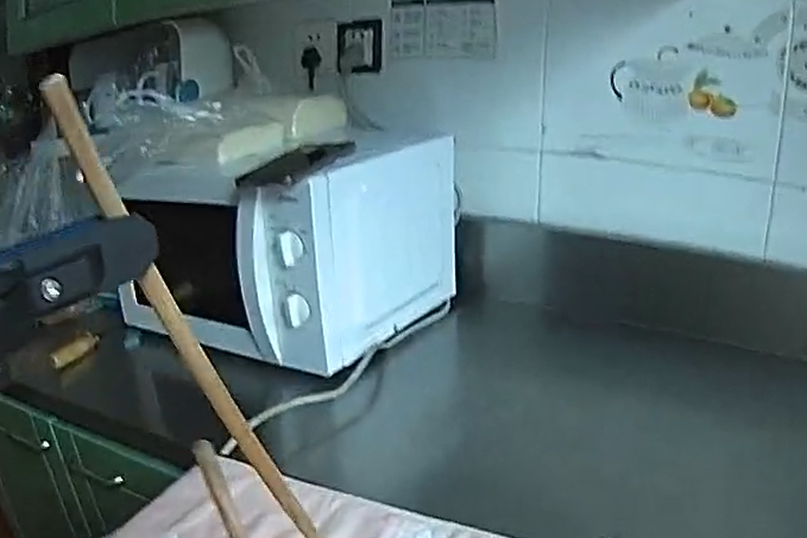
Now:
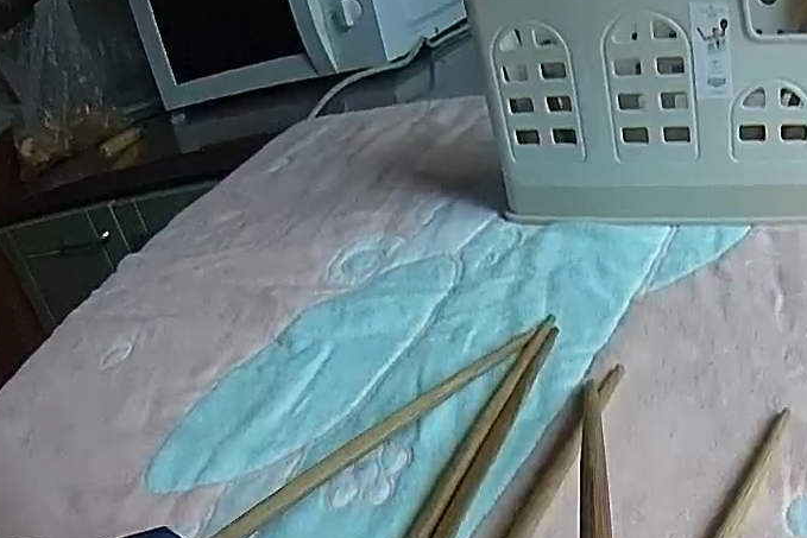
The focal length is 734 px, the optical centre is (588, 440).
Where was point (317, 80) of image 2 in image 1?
[261, 363]
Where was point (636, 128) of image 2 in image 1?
out of view
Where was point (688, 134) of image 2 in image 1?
out of view
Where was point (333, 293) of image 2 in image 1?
out of view
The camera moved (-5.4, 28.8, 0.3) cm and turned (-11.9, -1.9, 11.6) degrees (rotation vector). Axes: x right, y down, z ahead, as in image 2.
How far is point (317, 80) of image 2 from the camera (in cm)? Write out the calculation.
Same point in image 1: (261, 363)
Lens distortion: too large to triangulate
Depth by eye ≈ 86.0 cm
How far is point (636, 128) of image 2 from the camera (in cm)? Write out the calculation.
Same point in image 1: out of view, so can't triangulate
Depth by eye ≈ 36.3 cm
